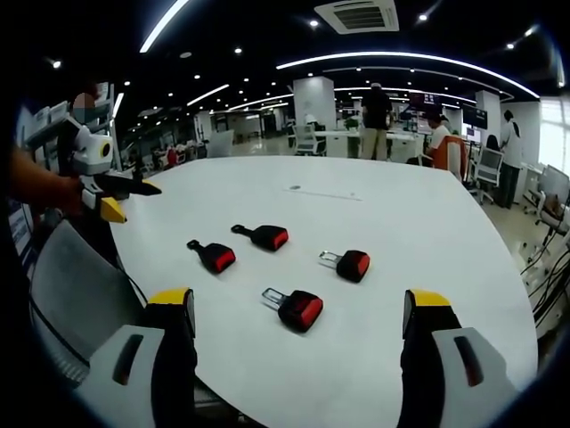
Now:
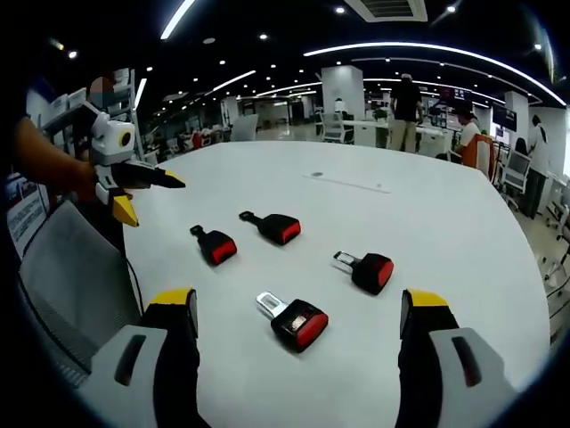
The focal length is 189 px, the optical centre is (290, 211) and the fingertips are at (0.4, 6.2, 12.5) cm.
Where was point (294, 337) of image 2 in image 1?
[299, 319]
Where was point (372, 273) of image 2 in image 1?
[353, 266]
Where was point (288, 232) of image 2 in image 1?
[278, 239]
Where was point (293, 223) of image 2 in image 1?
[282, 231]
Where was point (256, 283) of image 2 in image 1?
[258, 284]
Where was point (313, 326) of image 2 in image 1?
[313, 309]
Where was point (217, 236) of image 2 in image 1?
[217, 248]
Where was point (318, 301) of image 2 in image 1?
[312, 290]
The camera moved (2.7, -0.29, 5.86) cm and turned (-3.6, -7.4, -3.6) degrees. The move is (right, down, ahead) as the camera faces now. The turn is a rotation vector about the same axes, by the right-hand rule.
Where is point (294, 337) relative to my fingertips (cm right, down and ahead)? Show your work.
In image 1: (299, 319)
Lens distortion: too large to triangulate
Estimated depth: about 15.9 cm
Right of the camera: about 0.4 cm
Down from the camera: about 12.7 cm
From the fingertips = (right, down, depth) - fingertips = (0.4, 12.7, 15.9) - (0.4, 6.2, 12.5) = (0.0, 6.5, 3.4) cm
Between the fingers? no
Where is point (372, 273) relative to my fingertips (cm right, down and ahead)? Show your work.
In image 1: (353, 266)
Lens distortion: too large to triangulate
Estimated depth: about 22.0 cm
Right of the camera: about 10.7 cm
Down from the camera: about 8.1 cm
From the fingertips = (right, down, depth) - fingertips = (10.7, 8.1, 22.0) - (0.4, 6.2, 12.5) = (10.3, 1.9, 9.5) cm
Between the fingers? no
